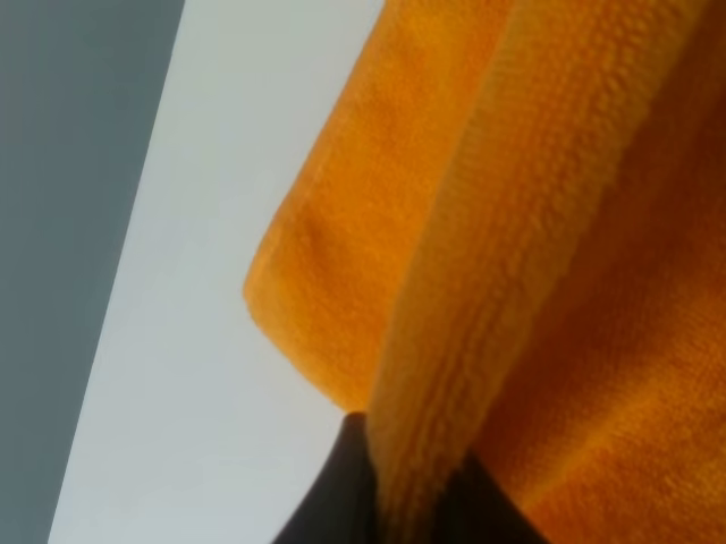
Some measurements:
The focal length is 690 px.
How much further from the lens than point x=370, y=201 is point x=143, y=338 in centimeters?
approximately 7.8 centimetres
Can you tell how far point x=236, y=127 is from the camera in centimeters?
approximately 23.4 centimetres
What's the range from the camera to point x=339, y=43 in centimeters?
approximately 21.0 centimetres
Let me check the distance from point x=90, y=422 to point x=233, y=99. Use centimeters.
approximately 13.8 centimetres
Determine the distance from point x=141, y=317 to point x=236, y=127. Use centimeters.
approximately 8.1 centimetres
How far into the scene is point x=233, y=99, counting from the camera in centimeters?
approximately 23.6 centimetres
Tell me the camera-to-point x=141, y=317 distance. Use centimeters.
approximately 25.8 centimetres
